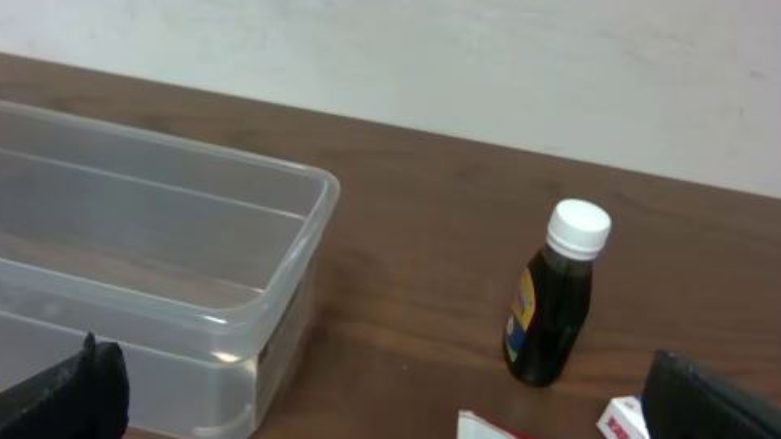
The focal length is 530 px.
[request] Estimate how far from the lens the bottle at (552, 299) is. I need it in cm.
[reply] 28.7cm
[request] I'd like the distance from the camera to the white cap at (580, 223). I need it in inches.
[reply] 10.6in
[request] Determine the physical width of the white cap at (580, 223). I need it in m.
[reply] 0.029m
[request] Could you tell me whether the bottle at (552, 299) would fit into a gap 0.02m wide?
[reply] no
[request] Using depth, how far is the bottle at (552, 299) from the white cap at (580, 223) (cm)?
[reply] 4.7cm
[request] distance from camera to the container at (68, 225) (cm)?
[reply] 35.1cm
